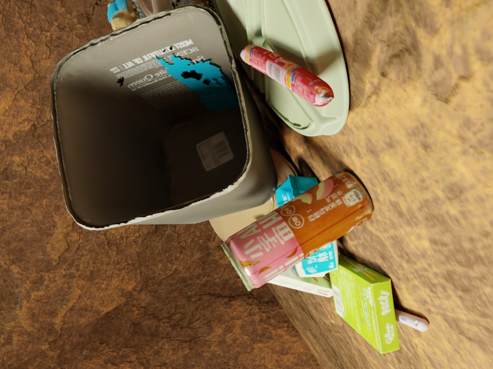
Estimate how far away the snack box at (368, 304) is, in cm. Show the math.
Opposite edges: (339, 255), (398, 349)
Real size ≈ 14.4 cm
Size in the image = √((398 - 339)² + (349 - 255)²) = 111 px
Focal length ≈ 470 px
Depth = focal length × real size / size in the image = 470 × 14.4 / 111 = 61.0 cm
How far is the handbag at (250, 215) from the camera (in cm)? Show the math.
Opposite edges: (287, 159), (220, 239)
Real size ≈ 16.2 cm
Size in the image = √((287 - 220)² + (239 - 159)²) = 104 px
Depth = focal length × real size / size in the image = 470 × 16.2 / 104 = 73.2 cm
